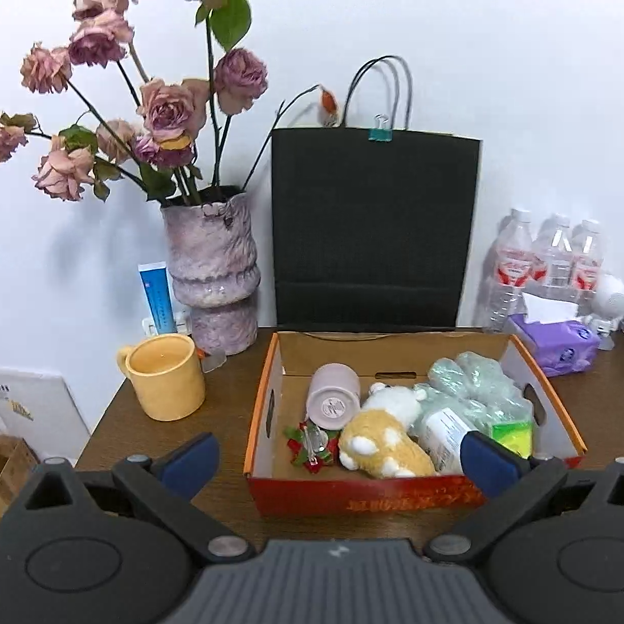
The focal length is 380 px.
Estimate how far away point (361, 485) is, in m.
0.308
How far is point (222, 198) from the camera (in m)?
0.448
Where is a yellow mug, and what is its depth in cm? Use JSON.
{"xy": [167, 375], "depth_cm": 41.9}
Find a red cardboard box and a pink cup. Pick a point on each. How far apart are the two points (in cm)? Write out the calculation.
Red cardboard box: at (286, 490), depth ≈ 31.4 cm
Pink cup: at (334, 396), depth ≈ 38.4 cm
Difference in the image plane ≈ 8.6 cm
Depth difference = 38.4 - 31.4 = 7.0 cm
Straight-line distance = √(difference in the image plane² + depth difference²) = √(8.6² + 7.0²) = 11.1 cm
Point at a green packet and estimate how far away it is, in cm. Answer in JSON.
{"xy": [512, 435], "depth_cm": 36.1}
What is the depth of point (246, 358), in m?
0.573
